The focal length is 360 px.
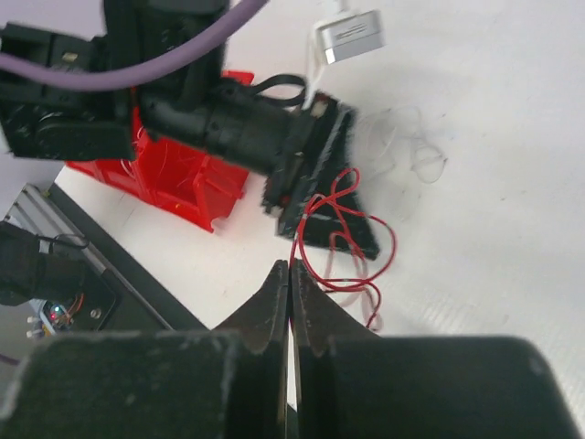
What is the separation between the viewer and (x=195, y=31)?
19.2 centimetres

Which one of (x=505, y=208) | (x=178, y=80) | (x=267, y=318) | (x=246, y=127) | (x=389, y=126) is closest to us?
(x=267, y=318)

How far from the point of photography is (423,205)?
0.338 metres

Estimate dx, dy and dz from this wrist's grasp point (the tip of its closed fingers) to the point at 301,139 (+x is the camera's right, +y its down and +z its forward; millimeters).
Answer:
(6, -74, 87)

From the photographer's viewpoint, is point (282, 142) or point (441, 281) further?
point (441, 281)

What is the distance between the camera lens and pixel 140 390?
0.100 ft

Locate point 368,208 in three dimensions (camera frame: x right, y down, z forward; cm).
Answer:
(7.6, -1.6, 36.2)

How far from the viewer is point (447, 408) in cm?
2.9

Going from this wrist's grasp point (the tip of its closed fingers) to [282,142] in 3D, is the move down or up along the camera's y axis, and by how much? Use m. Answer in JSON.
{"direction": "up", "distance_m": 0.075}

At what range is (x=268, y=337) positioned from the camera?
7.3 centimetres

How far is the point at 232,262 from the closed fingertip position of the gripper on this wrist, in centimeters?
27.7

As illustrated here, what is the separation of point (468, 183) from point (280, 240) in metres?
0.197

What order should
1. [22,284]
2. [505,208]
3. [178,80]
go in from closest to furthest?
[178,80]
[505,208]
[22,284]

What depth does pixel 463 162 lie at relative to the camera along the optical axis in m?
0.334

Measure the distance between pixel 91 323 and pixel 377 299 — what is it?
383mm

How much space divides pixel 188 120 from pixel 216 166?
0.456ft

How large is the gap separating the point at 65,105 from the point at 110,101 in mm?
25

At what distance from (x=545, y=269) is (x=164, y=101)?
1.023ft

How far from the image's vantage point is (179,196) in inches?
17.54

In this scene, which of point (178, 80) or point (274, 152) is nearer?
point (178, 80)

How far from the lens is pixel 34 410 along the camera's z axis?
0.030m

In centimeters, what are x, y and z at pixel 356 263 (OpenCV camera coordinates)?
(6.2, 3.9, 34.9)

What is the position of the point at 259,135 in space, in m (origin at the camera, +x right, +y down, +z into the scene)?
(-0.024, -0.062, 0.251)

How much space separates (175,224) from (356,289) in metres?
0.268

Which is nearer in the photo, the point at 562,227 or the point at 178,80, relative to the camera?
the point at 178,80

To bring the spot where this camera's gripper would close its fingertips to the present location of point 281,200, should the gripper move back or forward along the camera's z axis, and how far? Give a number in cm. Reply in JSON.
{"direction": "forward", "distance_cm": 10.3}

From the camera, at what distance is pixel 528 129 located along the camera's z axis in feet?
1.043
